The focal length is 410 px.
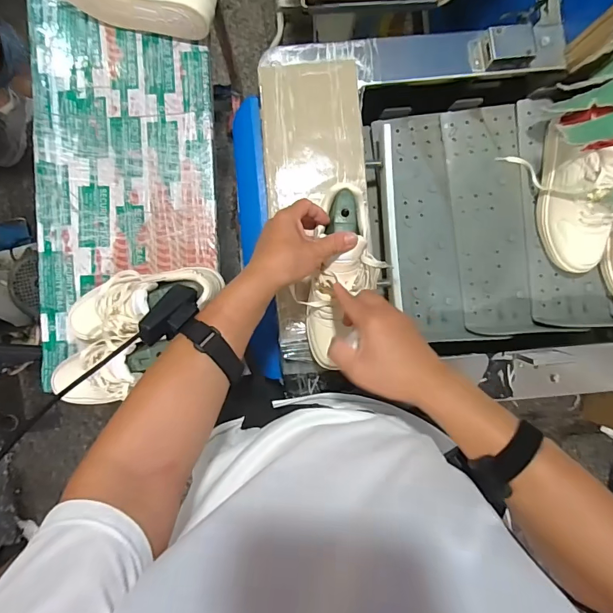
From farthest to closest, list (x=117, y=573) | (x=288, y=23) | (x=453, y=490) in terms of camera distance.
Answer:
(x=288, y=23) > (x=453, y=490) > (x=117, y=573)

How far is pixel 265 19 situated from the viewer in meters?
1.349

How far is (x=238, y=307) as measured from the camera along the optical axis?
0.427 metres

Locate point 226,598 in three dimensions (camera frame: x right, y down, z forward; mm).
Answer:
(-48, 170, 248)

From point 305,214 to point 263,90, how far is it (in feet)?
0.852

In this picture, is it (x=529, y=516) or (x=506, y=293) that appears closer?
(x=529, y=516)

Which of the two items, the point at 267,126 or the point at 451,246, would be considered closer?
the point at 267,126

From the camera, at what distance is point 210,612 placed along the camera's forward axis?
23.9 centimetres

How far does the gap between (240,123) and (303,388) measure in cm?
47.1

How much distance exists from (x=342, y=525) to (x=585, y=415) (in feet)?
4.750

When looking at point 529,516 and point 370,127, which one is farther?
point 370,127

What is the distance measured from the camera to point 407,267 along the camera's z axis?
710 millimetres

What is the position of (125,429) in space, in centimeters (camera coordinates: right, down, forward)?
(-15.0, 10.0, 33.6)

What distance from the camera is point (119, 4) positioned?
2.050ft

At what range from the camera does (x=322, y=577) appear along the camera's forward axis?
0.261m

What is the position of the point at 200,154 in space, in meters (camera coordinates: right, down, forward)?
(-0.188, -0.272, 0.698)

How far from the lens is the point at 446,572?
0.904 ft

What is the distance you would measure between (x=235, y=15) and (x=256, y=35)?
99mm

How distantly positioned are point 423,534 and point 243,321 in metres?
0.246

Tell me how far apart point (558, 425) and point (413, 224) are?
109.5cm

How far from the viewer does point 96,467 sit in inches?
12.66

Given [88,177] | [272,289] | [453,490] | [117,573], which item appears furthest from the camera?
[88,177]

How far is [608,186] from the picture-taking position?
1.917ft
